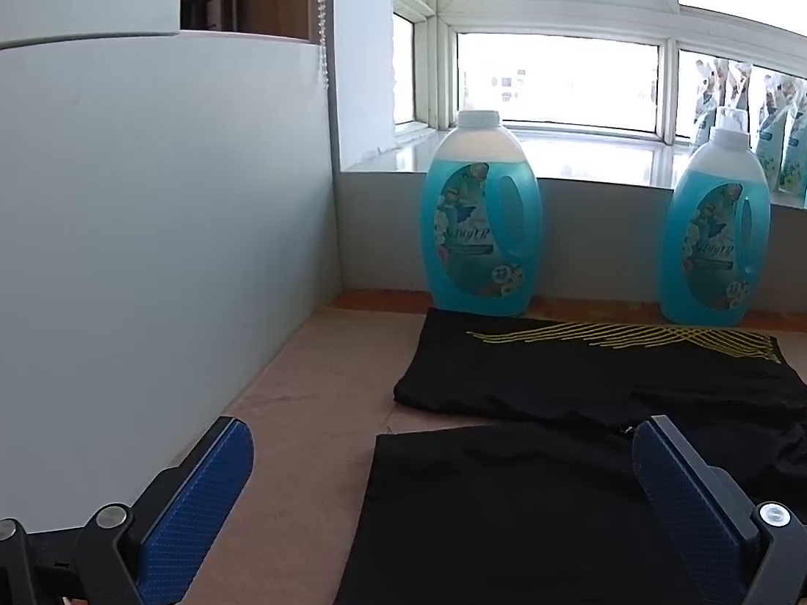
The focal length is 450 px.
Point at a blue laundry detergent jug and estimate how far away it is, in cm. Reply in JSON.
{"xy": [482, 199], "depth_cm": 56.9}
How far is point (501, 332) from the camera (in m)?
0.569
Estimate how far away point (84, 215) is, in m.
0.249
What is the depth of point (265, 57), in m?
0.449
